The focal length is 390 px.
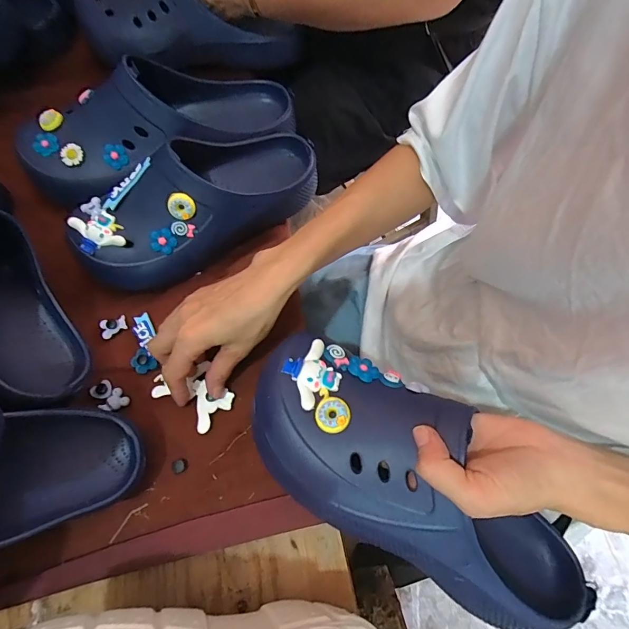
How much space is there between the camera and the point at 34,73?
512 mm

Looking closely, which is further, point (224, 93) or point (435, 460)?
point (224, 93)

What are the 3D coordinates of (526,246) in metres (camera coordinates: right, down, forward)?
(0.145, -0.046, 0.265)

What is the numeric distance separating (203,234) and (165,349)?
121 millimetres

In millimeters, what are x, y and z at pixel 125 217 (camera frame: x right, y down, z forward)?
(-184, -95, 379)

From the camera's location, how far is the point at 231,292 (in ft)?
1.045

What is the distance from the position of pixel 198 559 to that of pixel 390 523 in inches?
6.81

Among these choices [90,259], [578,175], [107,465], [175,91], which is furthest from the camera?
[175,91]

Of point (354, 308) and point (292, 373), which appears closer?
point (292, 373)

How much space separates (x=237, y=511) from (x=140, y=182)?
319mm

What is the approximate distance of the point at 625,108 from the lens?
0.194 metres

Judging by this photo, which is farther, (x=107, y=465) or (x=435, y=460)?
(x=107, y=465)

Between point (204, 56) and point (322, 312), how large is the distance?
37.3 cm

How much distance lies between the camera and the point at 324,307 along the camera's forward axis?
505 millimetres

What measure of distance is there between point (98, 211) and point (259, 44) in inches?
12.36

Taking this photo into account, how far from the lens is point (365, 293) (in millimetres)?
490

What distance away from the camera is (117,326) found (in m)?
0.395

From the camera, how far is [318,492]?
268mm

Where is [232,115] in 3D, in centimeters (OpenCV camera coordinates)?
(-10.2, -24.7, 47.9)

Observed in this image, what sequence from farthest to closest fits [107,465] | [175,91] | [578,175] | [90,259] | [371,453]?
[175,91], [90,259], [107,465], [371,453], [578,175]

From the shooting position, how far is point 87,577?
12.42 inches

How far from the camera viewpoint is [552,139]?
0.247 meters

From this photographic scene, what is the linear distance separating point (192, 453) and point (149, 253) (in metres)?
0.194
